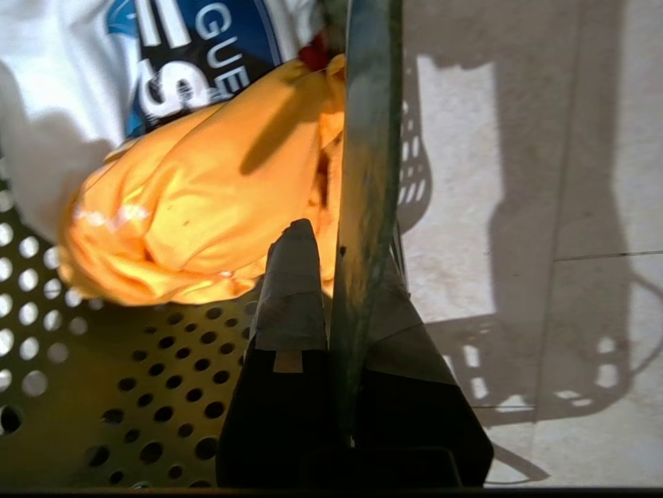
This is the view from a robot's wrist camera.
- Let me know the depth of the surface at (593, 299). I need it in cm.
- Around 45.6cm.
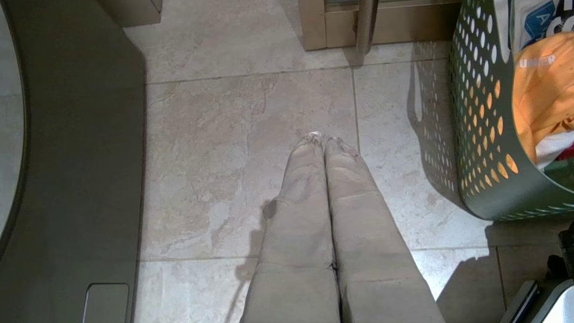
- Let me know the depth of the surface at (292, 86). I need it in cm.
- Around 74.8cm.
